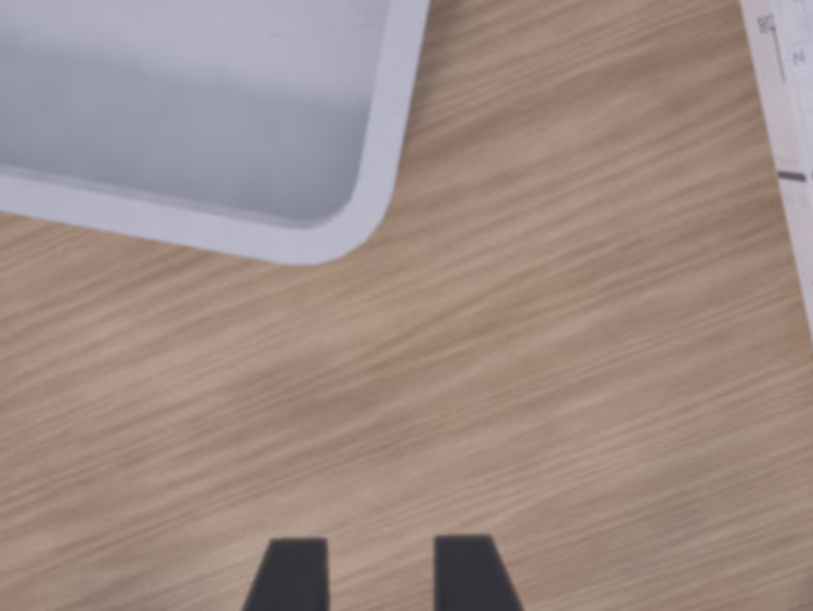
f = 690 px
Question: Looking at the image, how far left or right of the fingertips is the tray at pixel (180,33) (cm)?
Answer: 3.7 cm left

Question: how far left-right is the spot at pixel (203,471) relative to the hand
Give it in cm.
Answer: 3.9 cm left

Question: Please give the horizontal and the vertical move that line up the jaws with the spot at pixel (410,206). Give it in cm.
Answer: 0.7 cm right and 4.3 cm up

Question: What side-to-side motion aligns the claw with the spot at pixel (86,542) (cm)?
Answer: 6.7 cm left

